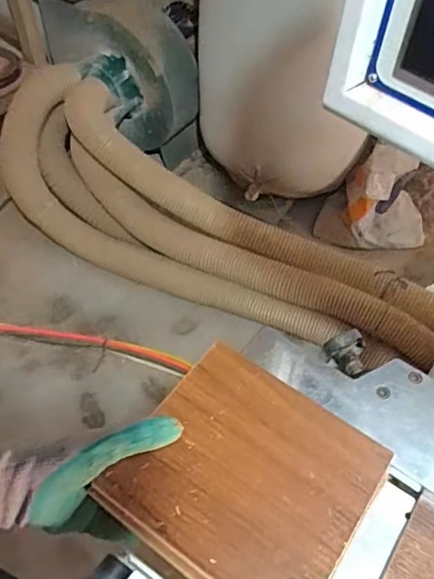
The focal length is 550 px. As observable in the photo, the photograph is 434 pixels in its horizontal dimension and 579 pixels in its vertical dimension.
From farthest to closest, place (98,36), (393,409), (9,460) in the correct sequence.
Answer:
(98,36), (393,409), (9,460)

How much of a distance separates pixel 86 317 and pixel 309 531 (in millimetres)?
1547

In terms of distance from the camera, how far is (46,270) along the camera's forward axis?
1.979 m

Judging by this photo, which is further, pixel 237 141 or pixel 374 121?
pixel 237 141

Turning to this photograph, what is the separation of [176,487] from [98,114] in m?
1.637

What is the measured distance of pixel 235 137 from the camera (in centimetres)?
210.2

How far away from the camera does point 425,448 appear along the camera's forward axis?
50.2cm

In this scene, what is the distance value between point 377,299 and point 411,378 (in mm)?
1112

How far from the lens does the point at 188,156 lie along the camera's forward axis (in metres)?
2.281

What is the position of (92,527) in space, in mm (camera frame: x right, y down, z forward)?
(-101, 197, 474)

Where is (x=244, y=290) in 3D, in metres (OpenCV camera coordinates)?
(0.093, 0.004, 1.822)

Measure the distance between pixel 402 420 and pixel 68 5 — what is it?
6.426 ft

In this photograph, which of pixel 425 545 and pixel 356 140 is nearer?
pixel 425 545

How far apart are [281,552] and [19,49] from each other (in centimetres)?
215.5

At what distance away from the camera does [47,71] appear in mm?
1853

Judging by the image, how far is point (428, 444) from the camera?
504 mm

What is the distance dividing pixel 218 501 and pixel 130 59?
5.908 ft

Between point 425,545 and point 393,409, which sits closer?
point 425,545

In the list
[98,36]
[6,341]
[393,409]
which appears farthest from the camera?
[98,36]

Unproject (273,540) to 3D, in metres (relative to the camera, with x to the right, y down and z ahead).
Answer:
(0.043, 0.185, 0.410)

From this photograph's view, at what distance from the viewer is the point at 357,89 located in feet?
1.489

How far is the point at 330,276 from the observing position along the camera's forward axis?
5.570 feet

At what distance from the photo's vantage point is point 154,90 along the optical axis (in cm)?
195.7
